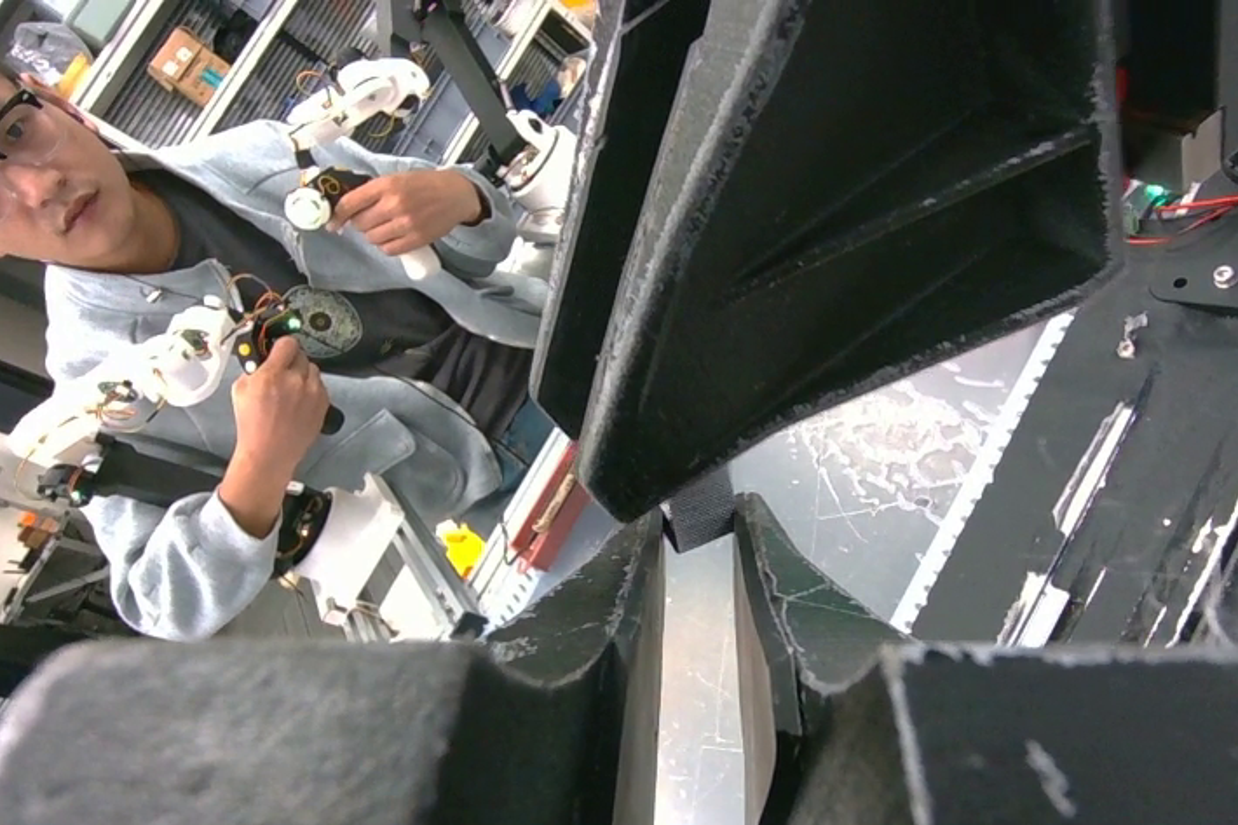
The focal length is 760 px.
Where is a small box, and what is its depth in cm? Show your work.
Position in the image: (190, 70)
Edge pixels: (173, 90), (206, 45)
Apparent span = √((206 - 173)² + (90 - 45)²) = 56 px
Physical span ≈ 20.5 cm
Depth = focal length · physical span / apparent span = 760 · 20.5 / 56 = 278.2 cm
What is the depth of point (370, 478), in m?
0.91
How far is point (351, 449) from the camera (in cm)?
90.3
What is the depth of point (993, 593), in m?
0.38
